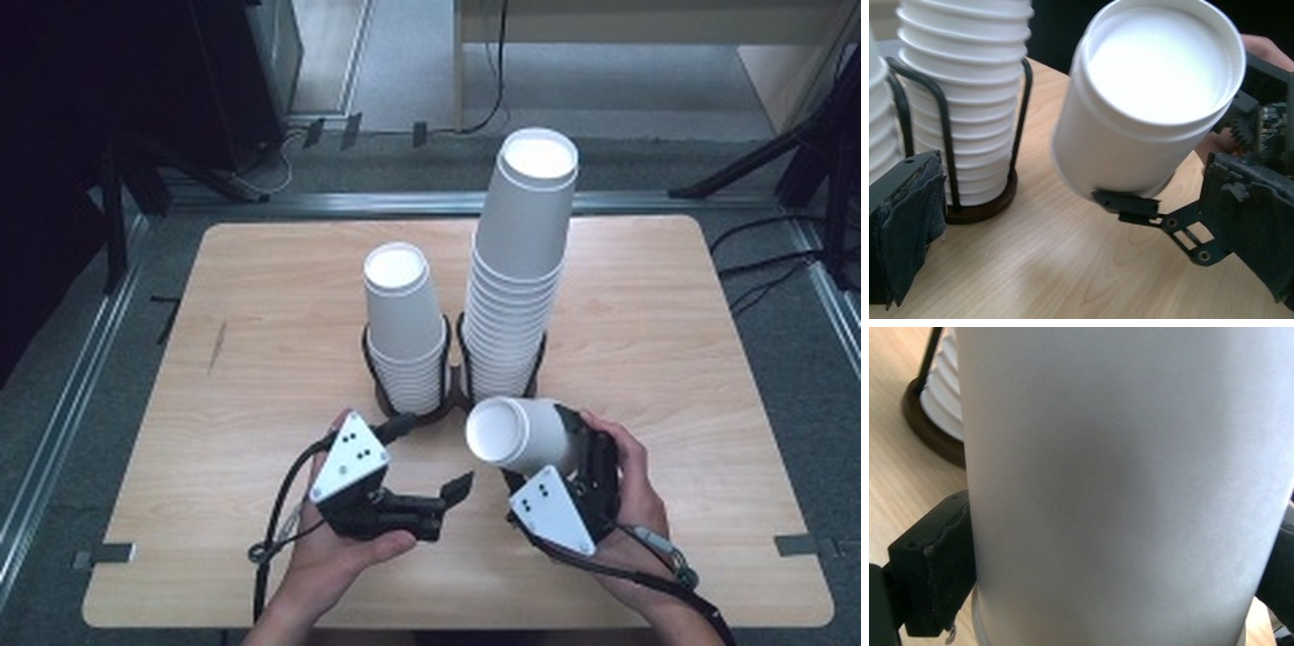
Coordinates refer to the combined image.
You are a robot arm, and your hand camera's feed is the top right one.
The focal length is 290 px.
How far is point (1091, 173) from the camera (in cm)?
16.7
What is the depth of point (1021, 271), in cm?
22.5
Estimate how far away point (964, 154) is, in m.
0.22
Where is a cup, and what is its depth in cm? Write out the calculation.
Position in the image: (1153, 100)
Edges: (1070, 79), (1218, 117)
Apparent span = √((1218 − 1070)² + (117 − 79)²) = 153 px
Real span ≈ 6.7 cm
Depth = focal length × real span / apparent span = 290 × 6.7 / 153 = 12.7 cm
